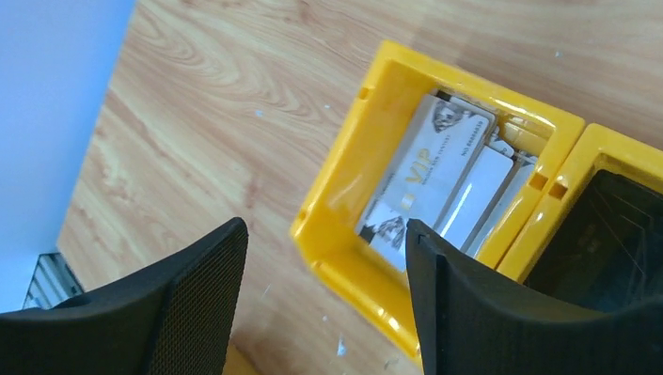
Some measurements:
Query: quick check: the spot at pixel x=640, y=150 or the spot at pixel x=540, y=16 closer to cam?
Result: The spot at pixel x=640, y=150
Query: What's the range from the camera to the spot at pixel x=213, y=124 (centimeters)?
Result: 43.9 cm
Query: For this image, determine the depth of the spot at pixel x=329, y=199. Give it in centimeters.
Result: 27.2 cm
